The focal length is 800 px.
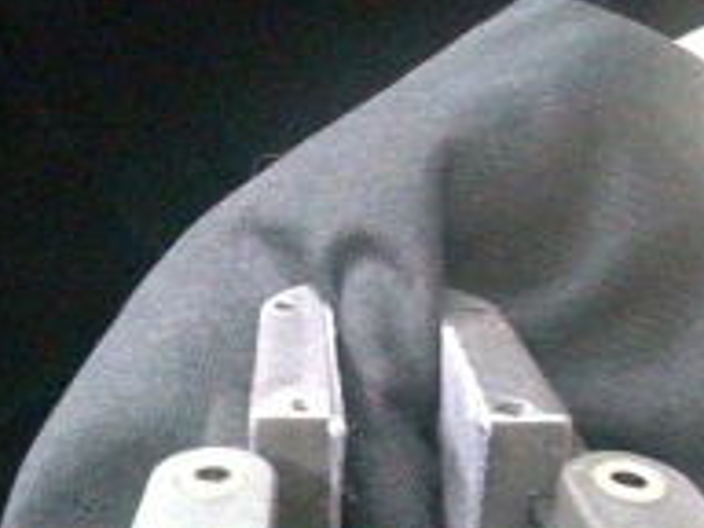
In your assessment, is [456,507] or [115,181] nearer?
[456,507]

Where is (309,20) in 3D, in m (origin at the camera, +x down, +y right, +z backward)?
(-0.313, -0.056, -1.033)

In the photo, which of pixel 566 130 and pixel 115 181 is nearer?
pixel 566 130

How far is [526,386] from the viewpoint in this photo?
0.080 metres

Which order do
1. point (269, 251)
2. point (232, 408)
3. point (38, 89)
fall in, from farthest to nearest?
1. point (38, 89)
2. point (269, 251)
3. point (232, 408)

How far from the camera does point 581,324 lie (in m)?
0.115

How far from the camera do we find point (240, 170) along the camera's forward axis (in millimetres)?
1044

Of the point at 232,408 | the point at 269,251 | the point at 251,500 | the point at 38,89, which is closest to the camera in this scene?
the point at 251,500

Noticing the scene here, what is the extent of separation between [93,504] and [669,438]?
0.074 m

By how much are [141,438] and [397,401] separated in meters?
0.033

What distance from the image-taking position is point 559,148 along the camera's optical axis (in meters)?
0.128

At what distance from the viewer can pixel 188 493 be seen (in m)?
0.066

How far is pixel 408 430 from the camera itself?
90mm

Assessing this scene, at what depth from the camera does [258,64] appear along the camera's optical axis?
1011 mm

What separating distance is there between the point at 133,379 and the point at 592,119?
0.273 ft

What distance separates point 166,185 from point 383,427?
94.4 cm

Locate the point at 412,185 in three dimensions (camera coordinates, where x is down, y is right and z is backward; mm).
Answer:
(-11, 9, -117)

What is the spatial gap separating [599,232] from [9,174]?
2.876ft

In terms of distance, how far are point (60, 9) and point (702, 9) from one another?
1.078 m

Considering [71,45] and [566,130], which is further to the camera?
[71,45]

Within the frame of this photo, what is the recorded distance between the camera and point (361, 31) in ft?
3.544

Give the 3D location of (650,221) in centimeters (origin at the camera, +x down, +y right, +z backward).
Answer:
(-0.6, 4.6, -12.6)

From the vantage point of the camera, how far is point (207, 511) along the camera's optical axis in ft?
0.211
